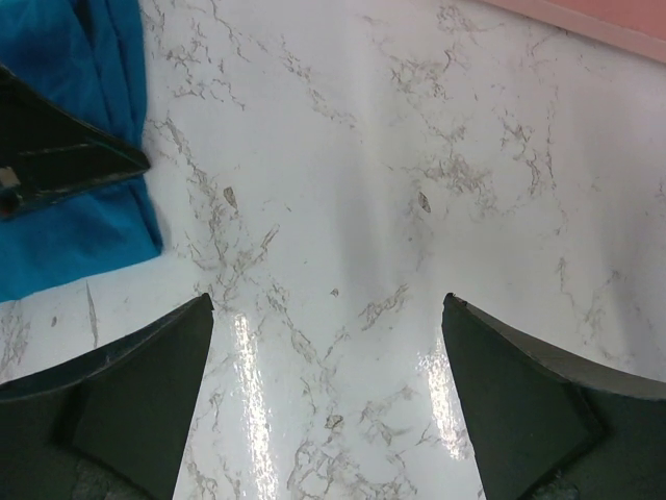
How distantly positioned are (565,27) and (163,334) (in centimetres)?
27.7

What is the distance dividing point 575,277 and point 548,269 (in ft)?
0.054

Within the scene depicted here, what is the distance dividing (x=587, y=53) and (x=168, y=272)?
0.307m

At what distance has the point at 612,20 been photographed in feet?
0.745

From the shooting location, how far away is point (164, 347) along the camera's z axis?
0.352 feet

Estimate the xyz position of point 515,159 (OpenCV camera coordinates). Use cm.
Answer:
(11.6, -5.7, 25.5)

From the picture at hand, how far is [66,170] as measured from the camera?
0.231 m

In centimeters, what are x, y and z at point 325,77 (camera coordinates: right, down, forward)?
(-0.4, -11.6, 27.2)

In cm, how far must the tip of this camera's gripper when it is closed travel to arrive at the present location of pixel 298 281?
11.9

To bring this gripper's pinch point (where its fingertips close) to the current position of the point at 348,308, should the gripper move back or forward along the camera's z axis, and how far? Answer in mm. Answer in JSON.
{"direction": "forward", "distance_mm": 113}

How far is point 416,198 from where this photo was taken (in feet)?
0.855

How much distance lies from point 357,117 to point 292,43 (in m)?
0.070

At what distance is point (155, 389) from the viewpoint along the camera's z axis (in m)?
0.102

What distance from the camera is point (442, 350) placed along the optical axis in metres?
0.254

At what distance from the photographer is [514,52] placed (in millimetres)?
258

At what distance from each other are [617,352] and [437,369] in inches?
4.20

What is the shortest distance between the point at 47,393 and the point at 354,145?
229mm

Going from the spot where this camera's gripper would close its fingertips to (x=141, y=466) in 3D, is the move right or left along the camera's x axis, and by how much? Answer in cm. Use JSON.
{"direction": "left", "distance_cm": 4.2}

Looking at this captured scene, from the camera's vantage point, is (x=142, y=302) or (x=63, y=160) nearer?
(x=63, y=160)

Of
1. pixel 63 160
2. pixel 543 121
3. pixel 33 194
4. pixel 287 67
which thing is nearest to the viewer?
pixel 33 194

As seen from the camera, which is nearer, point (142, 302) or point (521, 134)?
point (521, 134)

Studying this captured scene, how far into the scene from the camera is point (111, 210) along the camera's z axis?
0.887ft

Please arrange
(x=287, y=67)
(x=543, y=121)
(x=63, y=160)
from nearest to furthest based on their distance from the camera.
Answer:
(x=63, y=160) → (x=543, y=121) → (x=287, y=67)

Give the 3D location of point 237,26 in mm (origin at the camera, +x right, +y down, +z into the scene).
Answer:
(-65, -157, 282)

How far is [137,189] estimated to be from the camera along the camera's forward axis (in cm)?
27.9

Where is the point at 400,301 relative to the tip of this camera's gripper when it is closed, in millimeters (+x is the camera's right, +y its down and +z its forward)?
(46, 11, 109)
